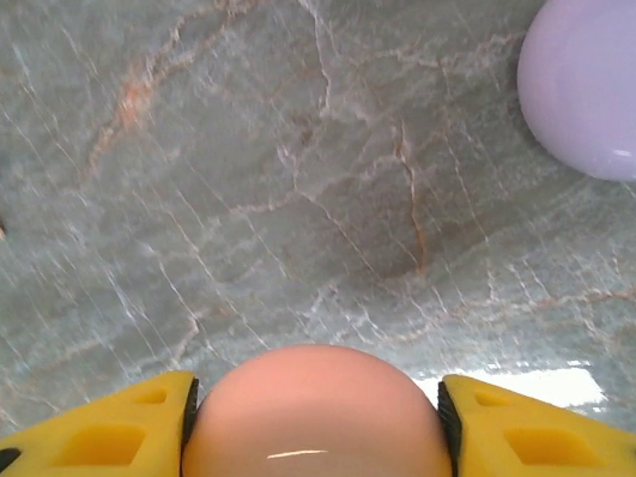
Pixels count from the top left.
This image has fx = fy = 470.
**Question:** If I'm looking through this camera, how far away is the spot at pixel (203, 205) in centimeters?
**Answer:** 14.7 cm.

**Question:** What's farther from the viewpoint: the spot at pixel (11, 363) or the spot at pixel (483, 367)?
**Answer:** The farther one is the spot at pixel (11, 363).

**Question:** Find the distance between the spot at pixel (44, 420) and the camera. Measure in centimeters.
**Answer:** It's 18.8 cm away.

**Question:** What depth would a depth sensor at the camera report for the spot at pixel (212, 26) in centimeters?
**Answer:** Approximately 13.3 cm.

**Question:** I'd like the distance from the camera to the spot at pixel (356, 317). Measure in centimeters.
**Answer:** That's 14.3 cm.

